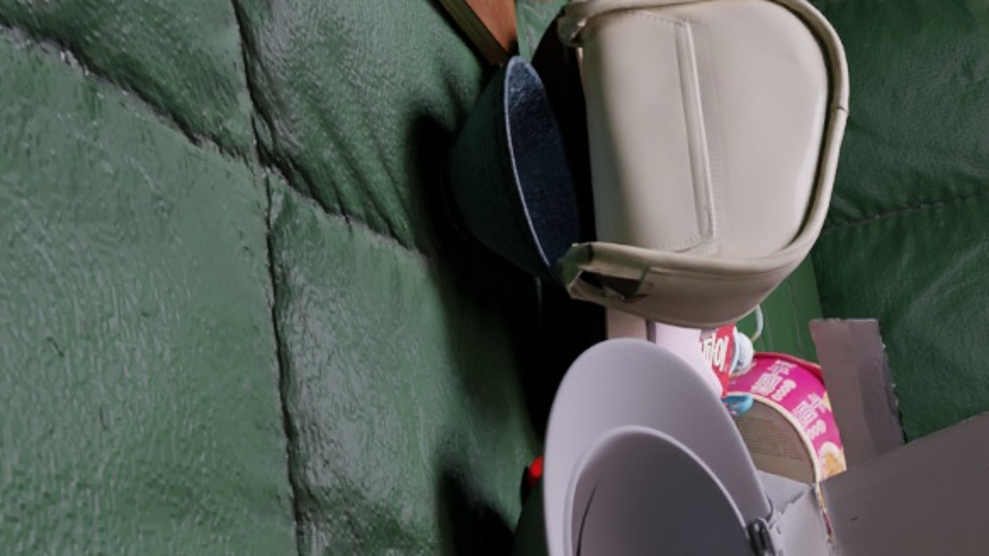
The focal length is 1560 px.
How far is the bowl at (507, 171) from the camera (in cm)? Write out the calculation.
Edges: (501, 70), (559, 287)
Actual span ≈ 13.0 cm
Span in the image = √((559 - 501)² + (287 - 70)²) = 225 px
Distance = focal length × actual span / span in the image = 1560 × 13.0 / 225 = 90.1 cm
